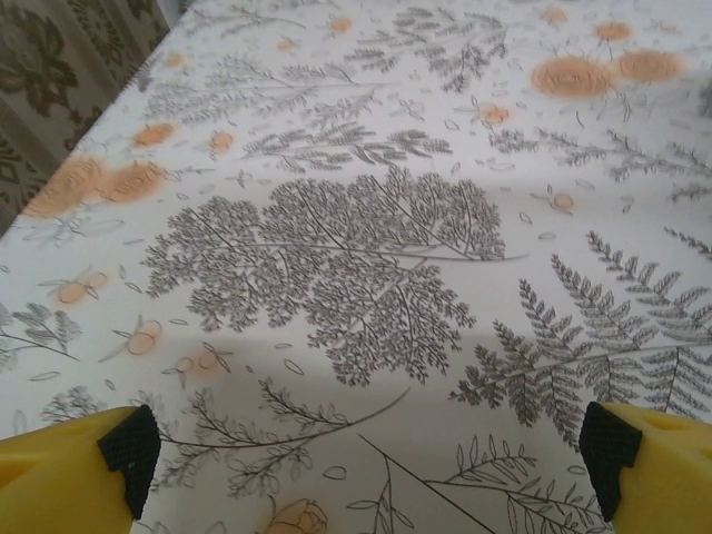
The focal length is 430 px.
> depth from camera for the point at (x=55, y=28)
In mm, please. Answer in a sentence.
From where the picture was taken, the point at (x=55, y=28) is about 305 mm away.
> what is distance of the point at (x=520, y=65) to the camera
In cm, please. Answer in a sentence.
Measured from the camera, the point at (x=520, y=65) is 24.6 cm away.
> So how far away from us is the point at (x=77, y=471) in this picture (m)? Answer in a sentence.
The z-distance from the camera to the point at (x=77, y=471) is 0.071 m.
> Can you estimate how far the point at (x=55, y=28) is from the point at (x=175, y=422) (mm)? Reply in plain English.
Straight-line distance, the point at (x=175, y=422) to the point at (x=55, y=28): 312 mm.
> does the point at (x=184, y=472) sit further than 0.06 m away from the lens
Yes.
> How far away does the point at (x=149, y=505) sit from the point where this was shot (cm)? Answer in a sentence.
From the lens, the point at (x=149, y=505) is about 13.4 cm away.
